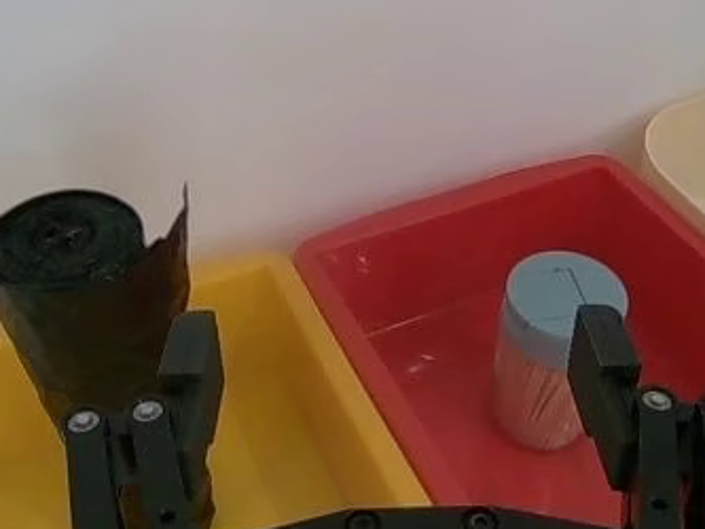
Operator: What's the distance to the spot at (26,49) from the camera position? No need to be exact.
Robot: 31 centimetres
Operator: How far away does the spot at (439,134) sit from the point where this was shot? No need to be exact.
Robot: 41 centimetres
Operator: Can you tell how far the spot at (663,37) is from the camera? No need to be exact.
Robot: 43 centimetres
Operator: Which one's further back, the spot at (269,335) or the spot at (191,409)?
Robot: the spot at (269,335)
Operator: dist the spot at (269,335) to the spot at (663,37)? No need to be exact.
Robot: 25 centimetres
